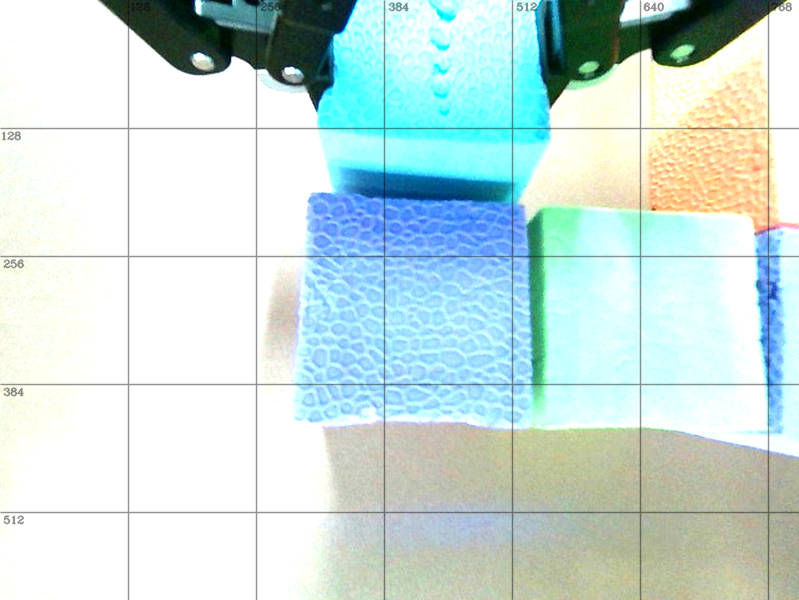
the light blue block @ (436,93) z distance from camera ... 4.8 inches
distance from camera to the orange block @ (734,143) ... 6.1 inches
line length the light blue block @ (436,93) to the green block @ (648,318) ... 3.1 inches
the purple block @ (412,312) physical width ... 2.2 inches
